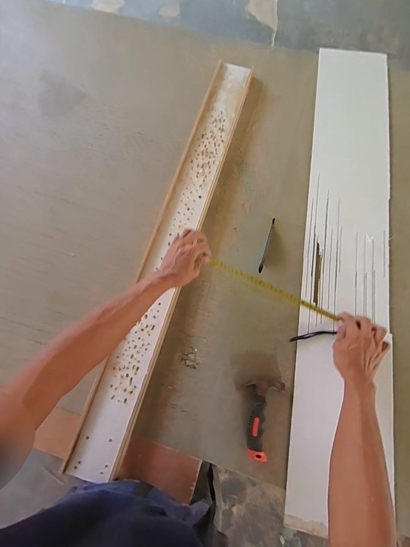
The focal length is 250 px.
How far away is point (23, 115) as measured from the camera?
0.779 m

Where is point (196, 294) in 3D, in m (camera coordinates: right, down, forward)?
(-0.022, 0.053, 0.637)

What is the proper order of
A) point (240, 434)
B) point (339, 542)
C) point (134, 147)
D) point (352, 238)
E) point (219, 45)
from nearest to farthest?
point (339, 542), point (240, 434), point (352, 238), point (134, 147), point (219, 45)

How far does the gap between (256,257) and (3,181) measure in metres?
0.826

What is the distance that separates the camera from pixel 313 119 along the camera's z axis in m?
0.738

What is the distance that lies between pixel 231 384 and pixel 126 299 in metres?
0.316

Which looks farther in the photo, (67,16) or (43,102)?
(67,16)

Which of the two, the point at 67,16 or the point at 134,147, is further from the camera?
the point at 67,16

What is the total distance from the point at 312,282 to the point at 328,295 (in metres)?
0.047

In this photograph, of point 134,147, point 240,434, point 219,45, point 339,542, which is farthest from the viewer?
point 219,45

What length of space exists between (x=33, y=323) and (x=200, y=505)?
55.4cm

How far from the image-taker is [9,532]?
0.251 m

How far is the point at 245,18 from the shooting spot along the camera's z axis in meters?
1.843

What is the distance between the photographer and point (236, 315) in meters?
0.609

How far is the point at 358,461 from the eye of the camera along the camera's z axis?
375 millimetres

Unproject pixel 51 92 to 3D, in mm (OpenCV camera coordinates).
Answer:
(-481, -567, 788)

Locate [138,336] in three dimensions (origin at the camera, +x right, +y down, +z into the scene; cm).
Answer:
(-15.7, 14.9, 59.2)

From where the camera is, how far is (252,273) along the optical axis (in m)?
0.641

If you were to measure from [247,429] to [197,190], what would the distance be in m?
0.593

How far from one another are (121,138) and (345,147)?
655mm

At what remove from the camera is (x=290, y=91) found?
78.4 centimetres

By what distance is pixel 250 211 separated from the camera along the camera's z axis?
688mm
